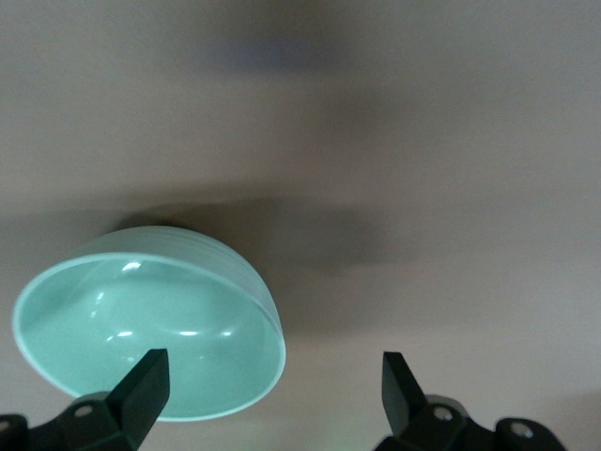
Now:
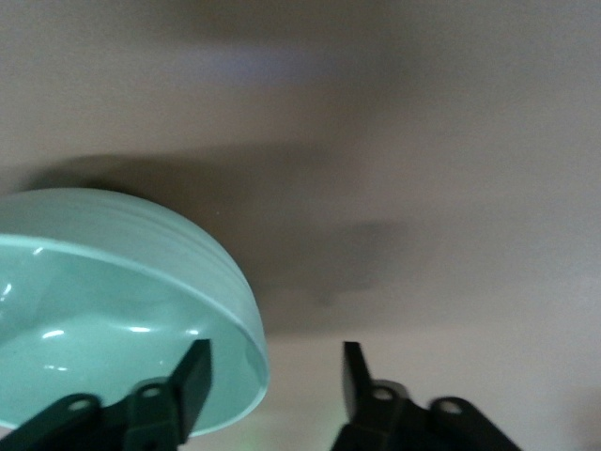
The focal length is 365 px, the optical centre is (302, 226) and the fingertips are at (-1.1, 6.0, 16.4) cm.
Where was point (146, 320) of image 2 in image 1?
[189, 325]
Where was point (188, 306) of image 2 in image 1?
[223, 313]
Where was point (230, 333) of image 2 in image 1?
[254, 320]
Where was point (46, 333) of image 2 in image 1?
[123, 332]
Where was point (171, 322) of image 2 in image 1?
[211, 327]
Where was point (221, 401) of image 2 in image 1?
[241, 383]
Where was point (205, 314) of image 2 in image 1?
[236, 318]
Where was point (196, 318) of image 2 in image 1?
[229, 321]
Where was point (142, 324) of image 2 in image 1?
[187, 328]
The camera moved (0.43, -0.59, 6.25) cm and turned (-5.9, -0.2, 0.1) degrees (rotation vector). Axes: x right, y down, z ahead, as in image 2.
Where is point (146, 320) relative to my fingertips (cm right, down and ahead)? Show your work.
Same point in image 1: (189, 325)
Lens distortion: small
Without the rotation = (189, 325) rotated by (5.9, 0.2, -0.1) degrees = (193, 286)
Parallax in x = 193 - 146 = 47 px
Pixels from centre = 193 - 302 = -109 px
Depth = (focal length * move right - pixels from centre * move ahead) / parallax = (365 * 0.43 - (-109) * 6.25) / 47 = (156.95 - (-681.25)) / 47 = 838.2 / 47 = 17.8 cm
Right of the camera = (x - centre x) * depth / focal length = (146 - 302) * 17.8 / 365 = -7.6 cm
Down from the camera = (y - centre y) * depth / focal length = (320 - 226) * 17.8 / 365 = 4.6 cm
Offset = (right, down, depth) - fingertips = (-7.6, 4.6, 17.8) - (-1.1, 6.0, 16.4) = (-6.5, -1.4, 1.4) cm
Would closing now pinch that exact spot? no
